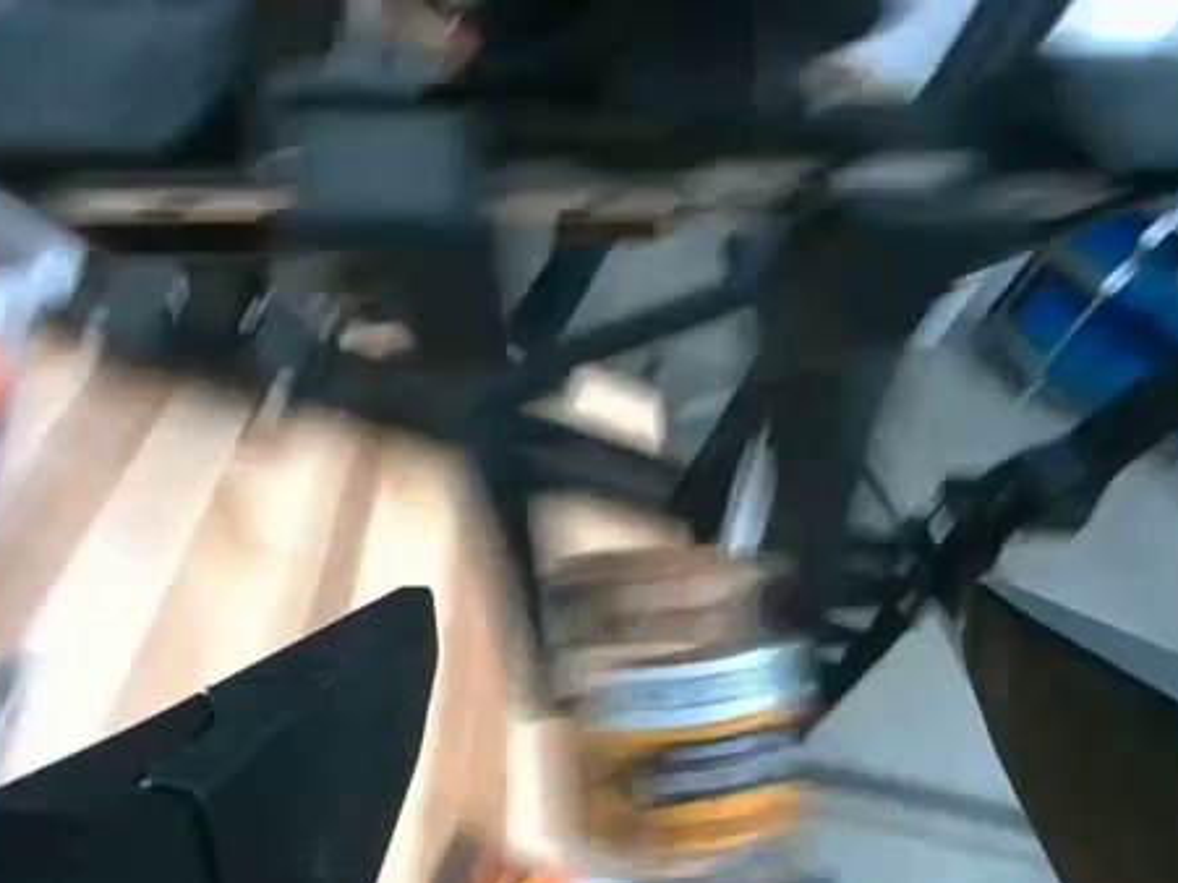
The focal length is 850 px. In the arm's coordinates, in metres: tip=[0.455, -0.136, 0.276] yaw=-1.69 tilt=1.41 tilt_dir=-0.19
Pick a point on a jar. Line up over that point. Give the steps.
Jar: pixel (672, 693)
Spot straight below the gripper: (626, 758)
Error right in the picture ≈ 0.003 m
Error up in the picture ≈ 0.006 m
Picture right, in the arm's axes = (cos(yaw), sin(yaw)) = (cos(-1.69), sin(-1.69)) = (-0.119, -0.993)
Picture up, in the arm's axes = (-sin(yaw), cos(yaw)) = (0.993, -0.119)
Move = error right × picture right + error up × picture up = 0.003 × (-0.119, -0.993) + 0.006 × (0.993, -0.119) = (0.006, -0.004) m
New position = tip + move = (0.455, -0.136) + (0.006, -0.004) = (0.461, -0.140) m
Length of the move = √(0.006² + (-0.004)²) = 0.007 m
Lined up to begin with (within 0.02 m)? 0.007 < 0.02, so yes
